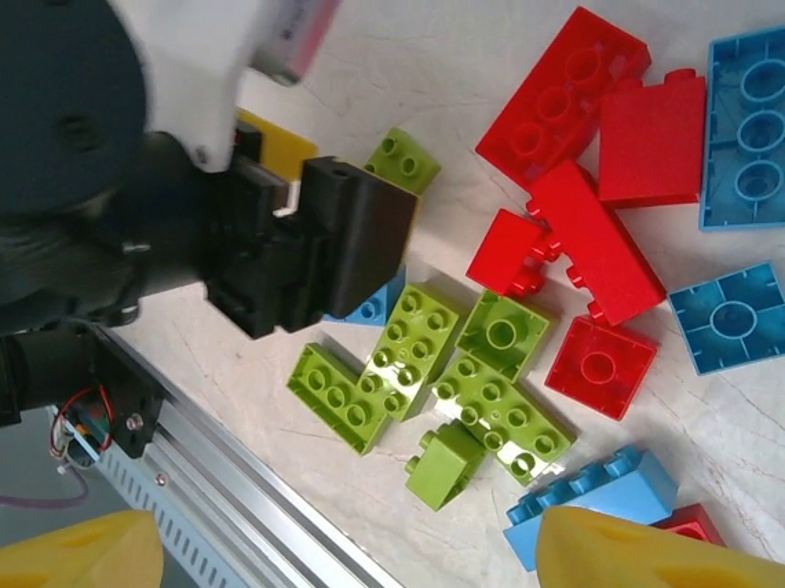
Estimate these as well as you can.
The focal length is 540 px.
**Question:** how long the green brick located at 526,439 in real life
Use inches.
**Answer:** Around 2.4 in, longest side.

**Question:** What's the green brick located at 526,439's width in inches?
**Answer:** That'd be about 1.2 in.

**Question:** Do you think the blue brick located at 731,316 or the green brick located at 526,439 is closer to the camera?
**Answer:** The closer one is the blue brick.

